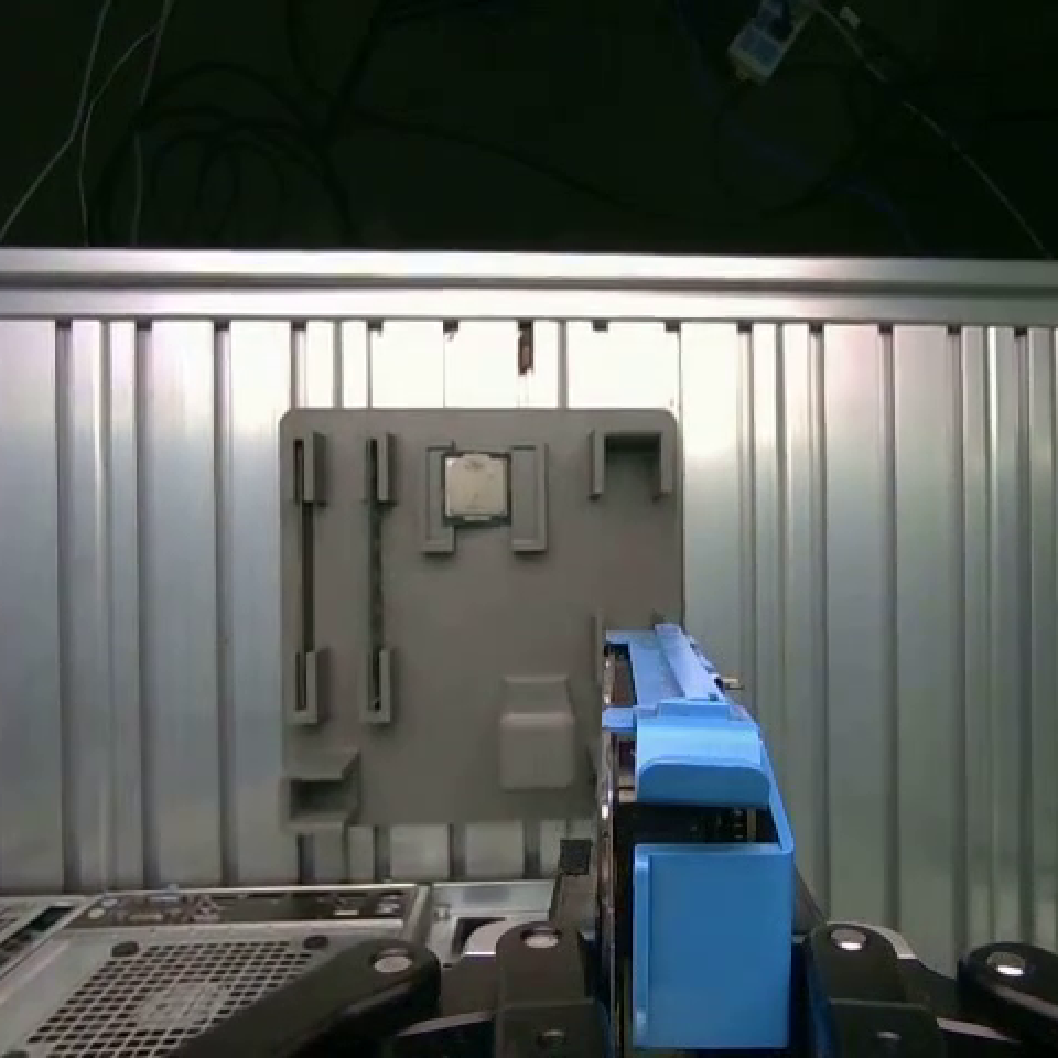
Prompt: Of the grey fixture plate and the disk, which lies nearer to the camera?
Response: The disk is closer to the camera.

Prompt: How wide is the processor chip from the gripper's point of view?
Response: It's about 3.3 cm across.

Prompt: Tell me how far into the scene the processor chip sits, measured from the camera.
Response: About 44.9 cm from the camera.

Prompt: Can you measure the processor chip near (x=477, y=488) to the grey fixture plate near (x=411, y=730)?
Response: I get 13.1 cm.

